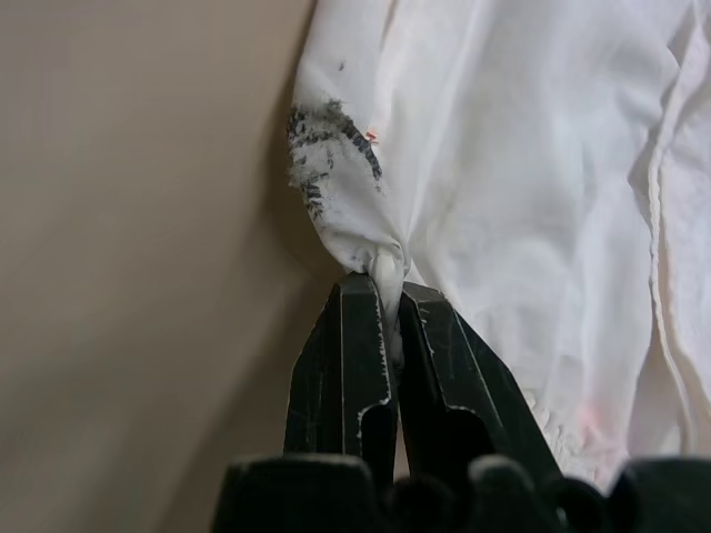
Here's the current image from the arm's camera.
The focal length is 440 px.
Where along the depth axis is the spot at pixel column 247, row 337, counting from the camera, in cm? Approximately 9.9 centimetres
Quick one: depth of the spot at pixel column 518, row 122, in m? Approximately 0.119 metres
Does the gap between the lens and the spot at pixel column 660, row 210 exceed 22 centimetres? Nope
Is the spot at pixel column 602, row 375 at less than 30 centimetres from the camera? Yep
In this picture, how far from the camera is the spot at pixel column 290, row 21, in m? Approximately 0.098 metres
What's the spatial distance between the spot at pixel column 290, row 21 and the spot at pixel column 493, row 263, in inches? Approximately 3.0 inches
